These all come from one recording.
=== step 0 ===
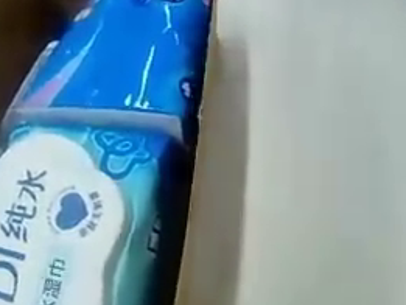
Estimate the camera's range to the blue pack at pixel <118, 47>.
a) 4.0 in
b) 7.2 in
b) 7.2 in
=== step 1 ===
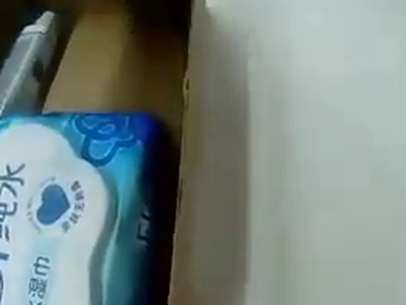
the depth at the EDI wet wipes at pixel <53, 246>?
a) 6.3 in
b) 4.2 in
b) 4.2 in
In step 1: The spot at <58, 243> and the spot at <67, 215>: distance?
0.4 in
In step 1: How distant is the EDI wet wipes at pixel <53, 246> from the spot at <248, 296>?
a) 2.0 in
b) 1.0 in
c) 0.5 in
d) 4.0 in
d) 4.0 in
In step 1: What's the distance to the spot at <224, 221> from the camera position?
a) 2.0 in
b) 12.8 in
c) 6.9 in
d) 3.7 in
c) 6.9 in
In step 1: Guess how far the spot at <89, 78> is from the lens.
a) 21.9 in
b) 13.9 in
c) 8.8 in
c) 8.8 in
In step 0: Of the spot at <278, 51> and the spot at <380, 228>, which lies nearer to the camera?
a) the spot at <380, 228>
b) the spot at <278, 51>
a) the spot at <380, 228>
